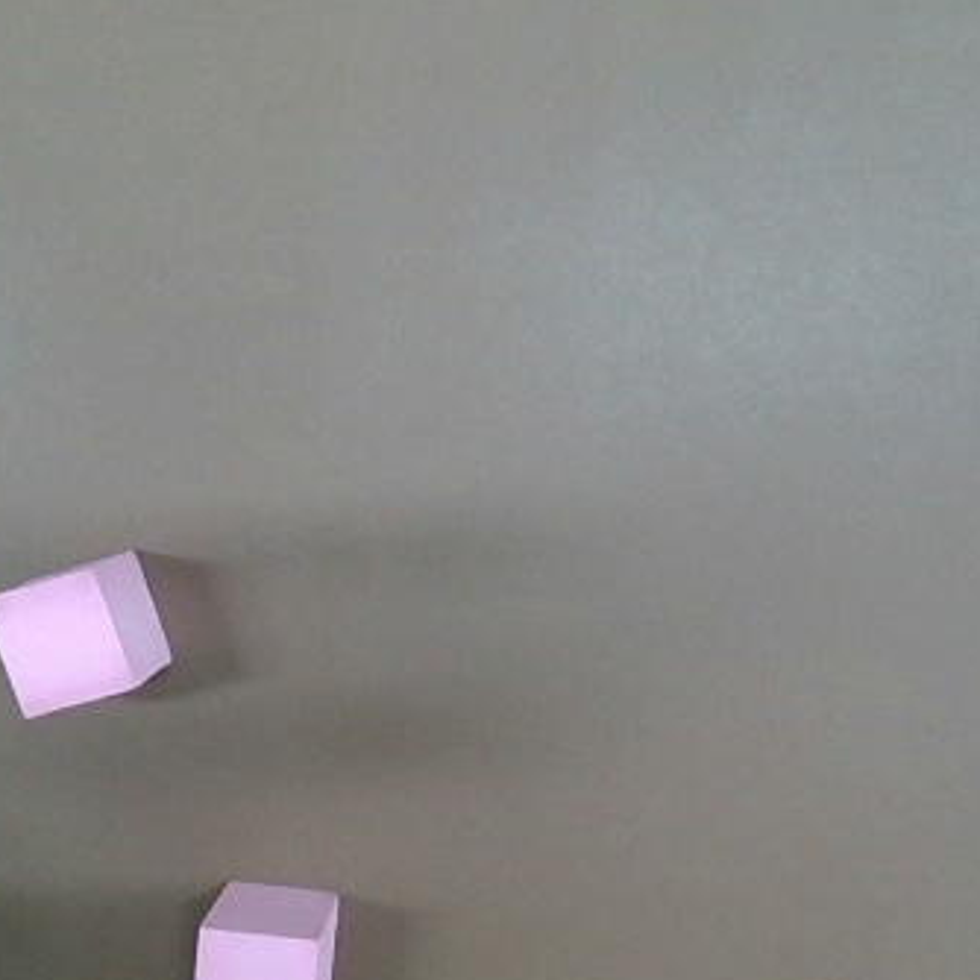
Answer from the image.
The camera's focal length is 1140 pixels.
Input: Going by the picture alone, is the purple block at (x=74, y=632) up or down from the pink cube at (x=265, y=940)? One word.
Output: Up
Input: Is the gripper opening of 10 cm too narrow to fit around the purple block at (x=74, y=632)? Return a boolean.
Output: False
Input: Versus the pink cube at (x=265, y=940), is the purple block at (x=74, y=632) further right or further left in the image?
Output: Left
